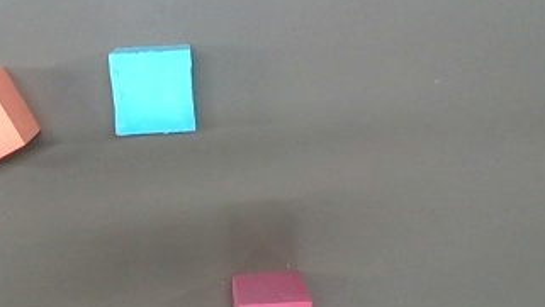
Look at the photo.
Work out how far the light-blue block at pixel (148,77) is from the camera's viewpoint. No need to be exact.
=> Approximately 476 mm.
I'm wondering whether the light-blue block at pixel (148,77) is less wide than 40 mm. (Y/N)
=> N.
